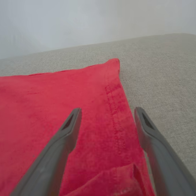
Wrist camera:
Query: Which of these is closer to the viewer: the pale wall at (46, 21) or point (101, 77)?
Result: Point (101, 77)
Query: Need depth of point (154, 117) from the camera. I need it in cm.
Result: 12.3 cm
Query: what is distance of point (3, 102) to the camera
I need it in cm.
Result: 17.9 cm
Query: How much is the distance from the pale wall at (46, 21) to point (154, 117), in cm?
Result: 44.2 cm
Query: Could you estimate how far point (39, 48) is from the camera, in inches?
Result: 18.8 in
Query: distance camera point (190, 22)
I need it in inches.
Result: 16.7 in
